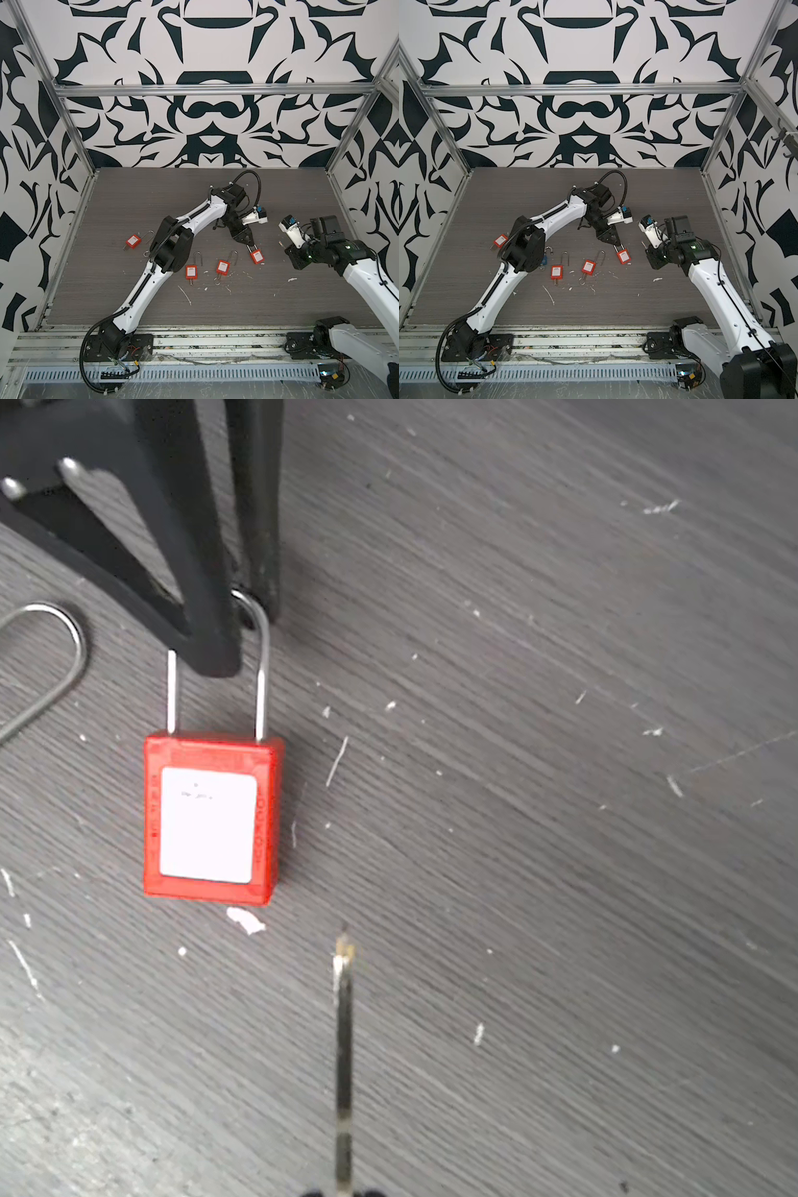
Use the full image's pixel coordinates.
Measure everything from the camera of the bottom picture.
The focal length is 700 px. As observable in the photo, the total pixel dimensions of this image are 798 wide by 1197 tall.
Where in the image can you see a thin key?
(344, 1062)

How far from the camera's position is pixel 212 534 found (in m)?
0.161

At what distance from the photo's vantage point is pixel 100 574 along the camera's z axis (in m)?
0.177

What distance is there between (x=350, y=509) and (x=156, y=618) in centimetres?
9.1

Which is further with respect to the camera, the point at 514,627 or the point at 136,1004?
the point at 514,627

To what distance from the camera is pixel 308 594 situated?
0.239m

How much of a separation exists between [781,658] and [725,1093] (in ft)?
0.438

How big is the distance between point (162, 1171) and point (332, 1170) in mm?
53

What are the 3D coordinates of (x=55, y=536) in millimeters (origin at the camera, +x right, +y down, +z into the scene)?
(-84, -59, 167)

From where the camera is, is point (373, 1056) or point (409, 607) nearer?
point (373, 1056)

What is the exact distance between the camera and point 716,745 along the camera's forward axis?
0.788 ft

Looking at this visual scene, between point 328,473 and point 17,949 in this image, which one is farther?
point 328,473

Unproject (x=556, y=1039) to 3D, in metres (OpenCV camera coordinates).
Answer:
(0.048, 0.072, 0.223)

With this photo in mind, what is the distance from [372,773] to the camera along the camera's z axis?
0.232 m

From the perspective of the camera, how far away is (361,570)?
242 millimetres

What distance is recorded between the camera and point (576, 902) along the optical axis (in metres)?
0.230

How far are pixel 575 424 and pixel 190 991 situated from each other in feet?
0.730

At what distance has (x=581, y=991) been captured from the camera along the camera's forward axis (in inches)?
8.89
